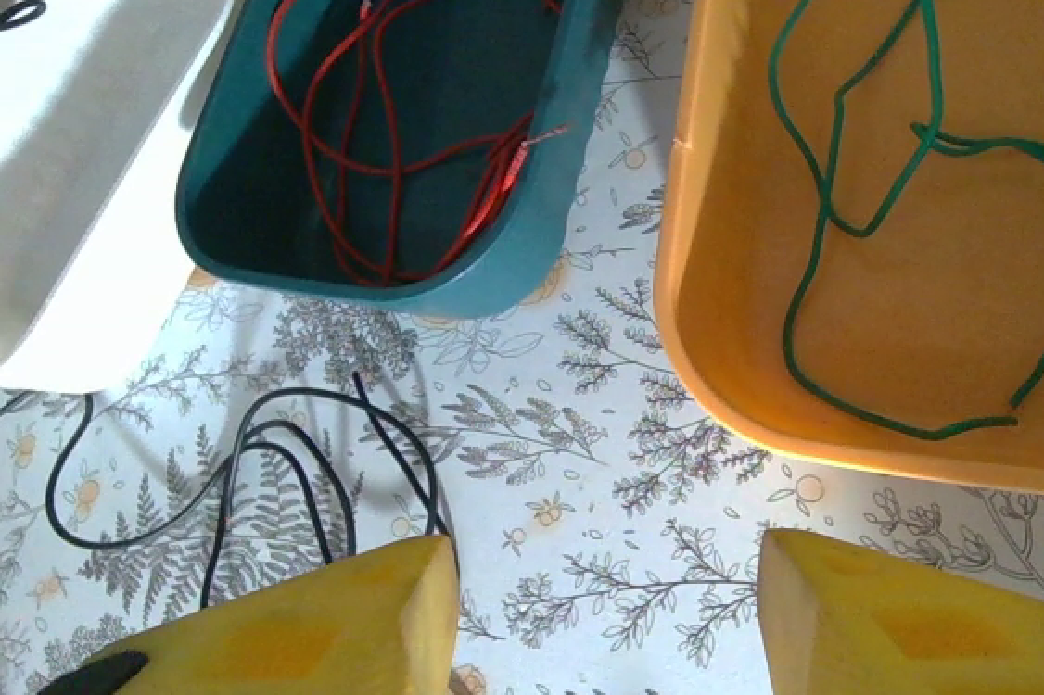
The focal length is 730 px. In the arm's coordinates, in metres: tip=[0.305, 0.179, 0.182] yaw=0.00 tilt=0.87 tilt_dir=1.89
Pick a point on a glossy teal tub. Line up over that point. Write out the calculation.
Glossy teal tub: at (475, 58)
Spot straight below the gripper: (775, 572)
Error right in the image ≈ -0.117 m
Error up in the image ≈ 0.233 m
Image right, in the arm's axes = (cos(yaw), sin(yaw)) = (cos(0.00), sin(0.00)) = (1.000, 0.000)
Image up, in the arm's axes = (-sin(yaw), cos(yaw)) = (0.000, 1.000)
Move = error right · image right + error up · image up = -0.117 · (1.000, 0.000) + 0.233 · (0.000, 1.000) = (-0.117, 0.233) m
New position = tip + move = (0.305, 0.179) + (-0.117, 0.233) = (0.188, 0.412) m
Distance to move = √((-0.117)² + 0.233²) = 0.261 m
Lined up before the move (within 0.02 m)? 0.261 ≥ 0.02, so no
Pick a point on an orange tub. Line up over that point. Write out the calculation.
Orange tub: at (929, 317)
Spot straight below the gripper: (775, 572)
Error right in the image ≈ 0.060 m
Error up in the image ≈ 0.080 m
Image right, in the arm's axes = (cos(yaw), sin(yaw)) = (cos(0.00), sin(0.00)) = (1.000, 0.000)
Image up, in the arm's axes = (-sin(yaw), cos(yaw)) = (0.000, 1.000)
Move = error right · image right + error up · image up = 0.060 · (1.000, 0.000) + 0.080 · (0.000, 1.000) = (0.060, 0.080) m
New position = tip + move = (0.305, 0.179) + (0.060, 0.080) = (0.365, 0.259) m
Distance to move = √(0.060² + 0.080²) = 0.100 m
Lined up before the move (within 0.02 m)? 0.100 ≥ 0.02, so no
